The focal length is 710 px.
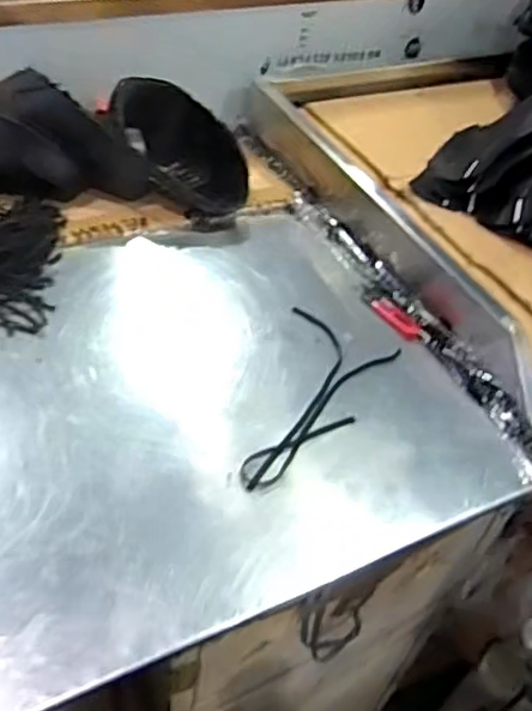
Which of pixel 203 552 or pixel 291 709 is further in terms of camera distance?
pixel 291 709

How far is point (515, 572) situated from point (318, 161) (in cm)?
77.0

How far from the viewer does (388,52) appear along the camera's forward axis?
110.9cm

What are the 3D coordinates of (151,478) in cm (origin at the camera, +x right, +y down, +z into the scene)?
(-9.8, 10.8, 60.6)

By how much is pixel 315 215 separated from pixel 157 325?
0.893 feet

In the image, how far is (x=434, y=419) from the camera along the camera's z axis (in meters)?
0.691

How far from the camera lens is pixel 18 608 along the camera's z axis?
51.7 cm

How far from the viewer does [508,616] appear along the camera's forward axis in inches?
47.06

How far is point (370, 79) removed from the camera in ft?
3.598

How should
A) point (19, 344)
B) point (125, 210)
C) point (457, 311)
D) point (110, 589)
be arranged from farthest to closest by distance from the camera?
point (125, 210) → point (457, 311) → point (19, 344) → point (110, 589)

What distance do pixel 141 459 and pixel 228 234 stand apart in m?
0.343

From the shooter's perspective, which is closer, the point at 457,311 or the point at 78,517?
the point at 78,517

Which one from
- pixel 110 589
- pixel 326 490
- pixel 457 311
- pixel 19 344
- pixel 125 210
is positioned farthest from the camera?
pixel 125 210

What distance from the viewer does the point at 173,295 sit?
2.553 ft

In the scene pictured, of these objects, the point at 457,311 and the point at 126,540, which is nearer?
the point at 126,540

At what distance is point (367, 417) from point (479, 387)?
126 millimetres

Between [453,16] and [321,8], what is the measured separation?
24.1 centimetres

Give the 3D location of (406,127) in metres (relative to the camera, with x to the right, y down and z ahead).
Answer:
(0.209, -0.332, 1.062)

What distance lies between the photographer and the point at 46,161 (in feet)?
2.737

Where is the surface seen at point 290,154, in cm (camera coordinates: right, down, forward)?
(3.4, -26.5, 96.1)

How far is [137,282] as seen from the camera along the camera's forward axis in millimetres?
779

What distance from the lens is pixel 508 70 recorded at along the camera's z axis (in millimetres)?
1094
